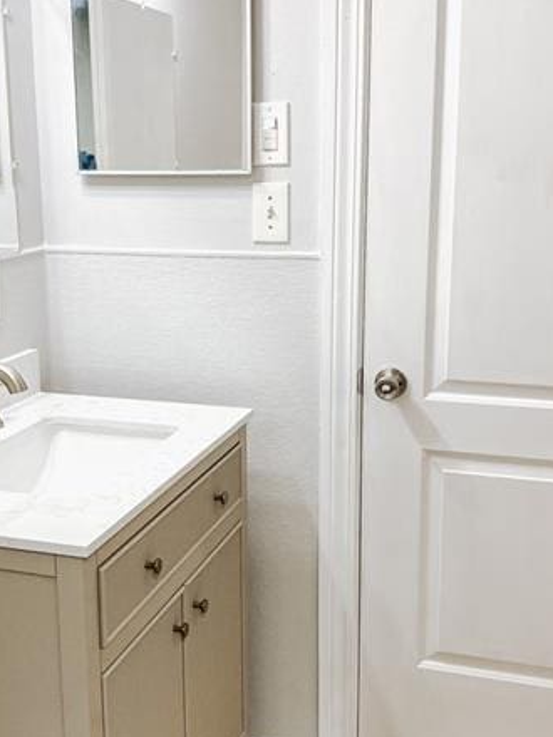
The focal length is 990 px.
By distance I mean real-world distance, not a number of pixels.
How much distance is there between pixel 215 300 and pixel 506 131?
27.1 inches

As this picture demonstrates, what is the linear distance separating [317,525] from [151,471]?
2.02ft

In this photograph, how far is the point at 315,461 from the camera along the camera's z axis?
2.16m

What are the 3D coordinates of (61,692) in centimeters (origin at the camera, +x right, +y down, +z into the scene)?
(-32, 48, 144)

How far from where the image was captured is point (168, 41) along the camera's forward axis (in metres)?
2.03

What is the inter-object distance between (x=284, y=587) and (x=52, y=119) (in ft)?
3.83

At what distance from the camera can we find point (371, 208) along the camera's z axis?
6.62 feet

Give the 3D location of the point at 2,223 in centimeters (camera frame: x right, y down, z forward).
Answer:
(-58, -30, 205)

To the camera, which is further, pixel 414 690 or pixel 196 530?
pixel 414 690

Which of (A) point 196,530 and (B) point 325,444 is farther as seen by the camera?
(B) point 325,444

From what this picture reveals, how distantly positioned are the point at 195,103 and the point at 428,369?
73cm

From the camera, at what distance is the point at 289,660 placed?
2.26 metres

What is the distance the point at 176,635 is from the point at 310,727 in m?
0.69

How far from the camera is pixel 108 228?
219 centimetres

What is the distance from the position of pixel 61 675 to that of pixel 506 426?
104cm

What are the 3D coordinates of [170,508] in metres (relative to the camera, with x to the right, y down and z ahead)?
(-0.18, 0.24, 1.67)

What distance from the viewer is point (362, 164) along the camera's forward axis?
1.99 m

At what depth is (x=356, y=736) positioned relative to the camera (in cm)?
226

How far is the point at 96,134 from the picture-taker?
212 cm

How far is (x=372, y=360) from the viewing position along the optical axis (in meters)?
2.08

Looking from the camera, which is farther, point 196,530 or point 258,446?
point 258,446
